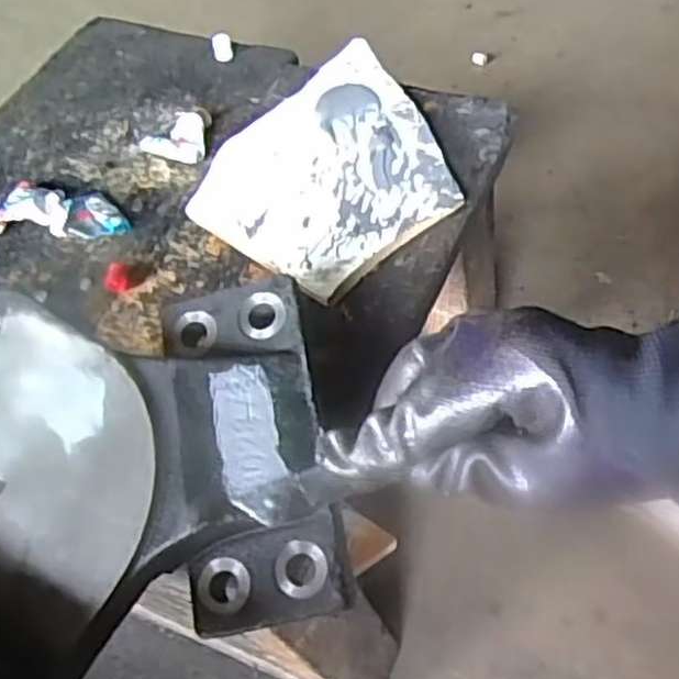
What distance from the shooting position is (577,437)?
26.7cm

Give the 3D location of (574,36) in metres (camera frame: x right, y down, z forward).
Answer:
(0.297, -0.383, 1.017)

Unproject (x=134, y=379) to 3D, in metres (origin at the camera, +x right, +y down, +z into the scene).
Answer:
(-0.081, 0.016, 0.321)

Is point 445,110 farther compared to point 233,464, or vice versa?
point 445,110

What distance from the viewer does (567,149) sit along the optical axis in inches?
35.01

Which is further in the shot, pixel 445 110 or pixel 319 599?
pixel 445 110

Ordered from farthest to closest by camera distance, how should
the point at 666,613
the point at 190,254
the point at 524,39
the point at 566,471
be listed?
the point at 524,39 > the point at 666,613 > the point at 190,254 > the point at 566,471

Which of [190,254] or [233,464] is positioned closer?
[233,464]

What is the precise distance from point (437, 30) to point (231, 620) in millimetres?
939

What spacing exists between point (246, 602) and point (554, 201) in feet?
2.15

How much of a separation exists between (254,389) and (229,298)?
1.85 inches

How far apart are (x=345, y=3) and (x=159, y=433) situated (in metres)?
0.94

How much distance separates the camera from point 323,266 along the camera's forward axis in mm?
447

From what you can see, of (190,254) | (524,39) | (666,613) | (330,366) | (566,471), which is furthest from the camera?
(524,39)

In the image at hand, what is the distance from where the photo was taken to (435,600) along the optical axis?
0.65 m

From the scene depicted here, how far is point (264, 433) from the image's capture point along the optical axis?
318mm

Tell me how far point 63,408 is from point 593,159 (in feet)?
2.36

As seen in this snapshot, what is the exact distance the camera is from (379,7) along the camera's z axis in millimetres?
1101

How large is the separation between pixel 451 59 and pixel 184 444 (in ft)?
2.79

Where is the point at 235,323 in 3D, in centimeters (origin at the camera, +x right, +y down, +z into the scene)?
(-4.4, -0.7, 34.7)

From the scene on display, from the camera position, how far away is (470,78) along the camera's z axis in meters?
1.01

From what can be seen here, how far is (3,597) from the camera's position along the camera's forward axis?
30.2cm

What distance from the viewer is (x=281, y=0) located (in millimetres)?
1144
